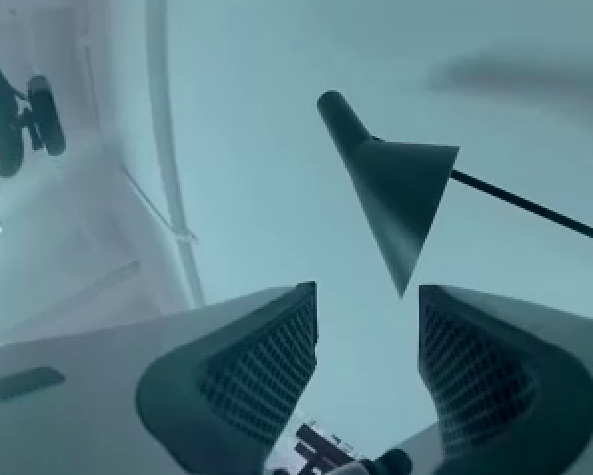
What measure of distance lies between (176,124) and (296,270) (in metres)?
0.673

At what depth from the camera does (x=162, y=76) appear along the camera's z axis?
3.097 feet

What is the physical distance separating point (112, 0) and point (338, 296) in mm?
1380

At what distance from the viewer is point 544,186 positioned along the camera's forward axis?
1.105 ft

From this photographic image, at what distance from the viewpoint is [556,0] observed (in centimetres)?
18.8

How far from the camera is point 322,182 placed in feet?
2.147

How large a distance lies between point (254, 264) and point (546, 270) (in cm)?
91.4

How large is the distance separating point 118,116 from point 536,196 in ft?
5.611

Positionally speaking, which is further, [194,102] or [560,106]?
[194,102]

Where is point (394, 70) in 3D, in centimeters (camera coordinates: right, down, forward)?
(14.7, -25.4, 39.7)

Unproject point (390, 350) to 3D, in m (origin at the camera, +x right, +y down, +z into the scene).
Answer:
(0.249, 0.328, 0.847)

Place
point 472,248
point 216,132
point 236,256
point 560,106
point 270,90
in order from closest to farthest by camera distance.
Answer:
point 560,106
point 472,248
point 270,90
point 216,132
point 236,256

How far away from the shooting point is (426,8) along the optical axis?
1.005 feet

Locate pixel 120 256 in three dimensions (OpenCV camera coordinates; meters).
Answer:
(-1.578, 0.235, 2.730)

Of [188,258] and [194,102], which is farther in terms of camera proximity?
[188,258]

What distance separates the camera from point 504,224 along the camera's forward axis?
0.417 m

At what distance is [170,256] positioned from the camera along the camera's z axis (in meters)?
1.756

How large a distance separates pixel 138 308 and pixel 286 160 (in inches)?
127.34

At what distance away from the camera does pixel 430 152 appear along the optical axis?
0.727ft

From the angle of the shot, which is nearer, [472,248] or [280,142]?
[472,248]

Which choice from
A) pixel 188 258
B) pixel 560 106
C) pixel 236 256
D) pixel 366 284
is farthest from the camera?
pixel 188 258

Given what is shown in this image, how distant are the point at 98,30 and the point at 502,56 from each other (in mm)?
1682

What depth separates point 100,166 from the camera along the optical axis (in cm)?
198.6
